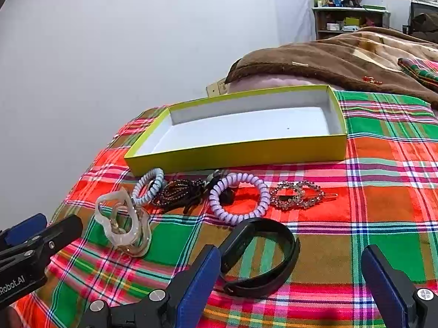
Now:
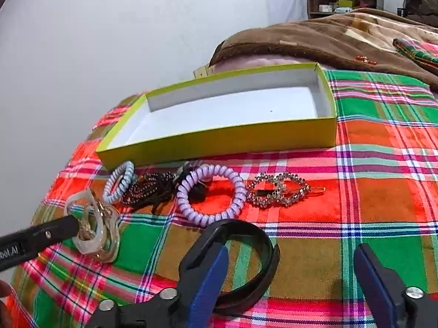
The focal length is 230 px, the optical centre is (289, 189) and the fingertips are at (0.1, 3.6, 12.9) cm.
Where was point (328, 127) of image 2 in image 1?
[338, 143]
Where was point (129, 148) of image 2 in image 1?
[156, 156]
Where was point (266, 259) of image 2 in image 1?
[288, 251]
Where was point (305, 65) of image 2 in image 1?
[316, 87]
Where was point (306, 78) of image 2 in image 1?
[318, 99]
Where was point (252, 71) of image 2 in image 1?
[268, 91]
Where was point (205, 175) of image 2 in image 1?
[234, 181]
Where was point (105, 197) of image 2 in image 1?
[134, 199]
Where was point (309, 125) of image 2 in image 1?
[322, 141]
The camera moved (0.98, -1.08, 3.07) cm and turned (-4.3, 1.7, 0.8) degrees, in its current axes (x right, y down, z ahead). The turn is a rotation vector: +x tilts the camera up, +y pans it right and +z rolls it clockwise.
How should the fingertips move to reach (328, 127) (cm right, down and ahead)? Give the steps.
Match in image 1: (338, 143)
Lens distortion: small
Without the rotation = (338, 143) rotated by (4.3, -1.7, -0.8) degrees = (331, 124)
Shift in x = 331 − 328 = 3 px, too small to triangulate
Depth by eye ≈ 19.0 cm
Right of the camera ≈ 3.4 cm
Down from the camera ≈ -5.4 cm
Offset = (right, down, depth) − fingertips = (3.4, -5.4, 19.0) − (0.1, 3.6, 12.9) = (3.3, -9.0, 6.1) cm
Between the fingers? no
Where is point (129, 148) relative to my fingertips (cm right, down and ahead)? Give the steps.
Match in image 1: (156, 156)
Lens distortion: too large to triangulate
Depth by eye ≈ 19.6 cm
Right of the camera ≈ -16.7 cm
Down from the camera ≈ -4.4 cm
Offset = (right, down, depth) − fingertips = (-16.7, -4.4, 19.6) − (0.1, 3.6, 12.9) = (-16.8, -8.0, 6.7) cm
Between the fingers? no
